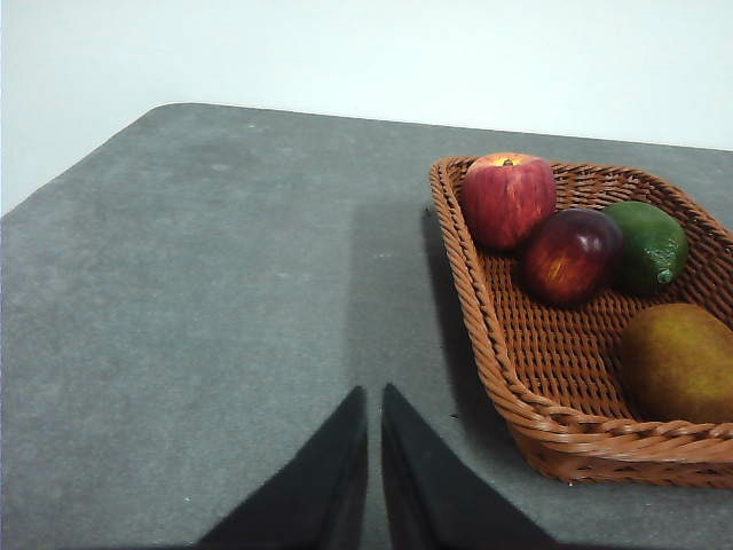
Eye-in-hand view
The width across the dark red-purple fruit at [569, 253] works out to 2.7 inches.
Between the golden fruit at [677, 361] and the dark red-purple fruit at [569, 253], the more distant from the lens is the dark red-purple fruit.
